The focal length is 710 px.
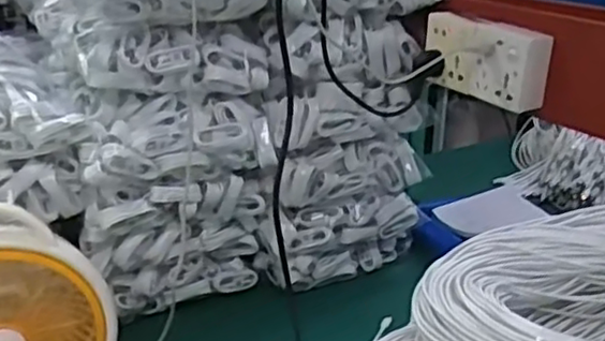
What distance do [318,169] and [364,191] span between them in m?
0.112

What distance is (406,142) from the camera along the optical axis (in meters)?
1.046

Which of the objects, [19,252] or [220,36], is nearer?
[19,252]

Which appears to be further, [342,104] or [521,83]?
[342,104]

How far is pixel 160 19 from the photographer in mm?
857

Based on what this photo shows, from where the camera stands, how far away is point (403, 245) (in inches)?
43.72

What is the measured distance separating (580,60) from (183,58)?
0.464m

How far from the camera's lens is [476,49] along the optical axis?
0.843 m

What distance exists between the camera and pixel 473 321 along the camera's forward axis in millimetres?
539

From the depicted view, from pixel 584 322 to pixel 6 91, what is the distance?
2.145 feet

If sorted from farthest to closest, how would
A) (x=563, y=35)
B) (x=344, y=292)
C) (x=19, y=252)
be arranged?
1. (x=344, y=292)
2. (x=563, y=35)
3. (x=19, y=252)

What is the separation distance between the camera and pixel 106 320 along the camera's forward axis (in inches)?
29.26

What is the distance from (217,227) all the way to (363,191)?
0.216m

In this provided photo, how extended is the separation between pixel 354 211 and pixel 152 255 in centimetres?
28.9

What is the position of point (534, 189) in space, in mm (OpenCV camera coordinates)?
(452, 35, 1347)

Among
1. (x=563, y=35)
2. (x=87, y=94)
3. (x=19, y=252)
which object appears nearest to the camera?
(x=19, y=252)

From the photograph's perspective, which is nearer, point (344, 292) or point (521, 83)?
point (521, 83)

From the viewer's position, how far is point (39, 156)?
0.841 m

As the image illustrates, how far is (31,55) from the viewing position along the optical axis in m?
1.020

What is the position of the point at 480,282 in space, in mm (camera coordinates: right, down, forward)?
(151, 95, 588)

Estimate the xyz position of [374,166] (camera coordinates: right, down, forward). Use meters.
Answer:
(0.104, -0.005, 1.008)

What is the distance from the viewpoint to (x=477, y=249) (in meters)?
0.651

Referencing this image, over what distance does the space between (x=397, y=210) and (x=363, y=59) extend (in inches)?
9.34
